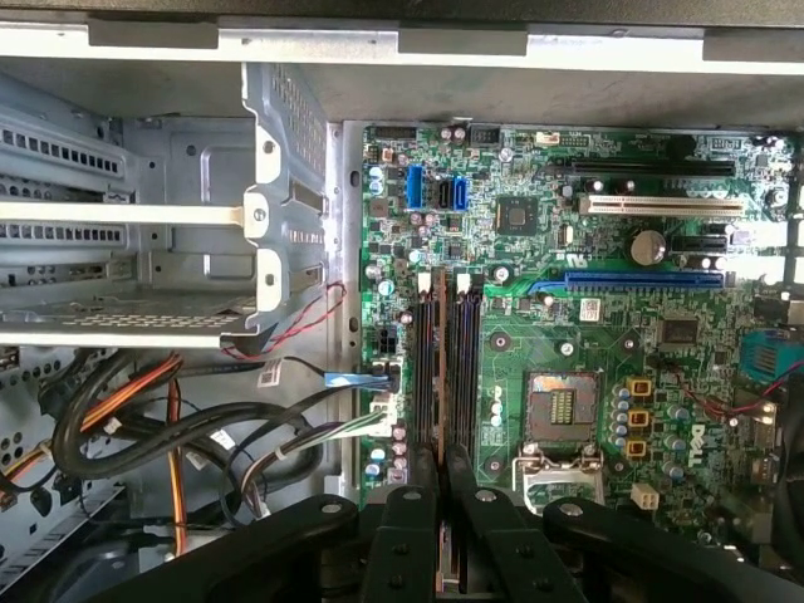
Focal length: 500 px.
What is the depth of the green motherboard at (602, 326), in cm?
29.5
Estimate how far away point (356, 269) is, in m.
0.292
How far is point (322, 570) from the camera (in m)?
0.101
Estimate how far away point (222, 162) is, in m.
0.289
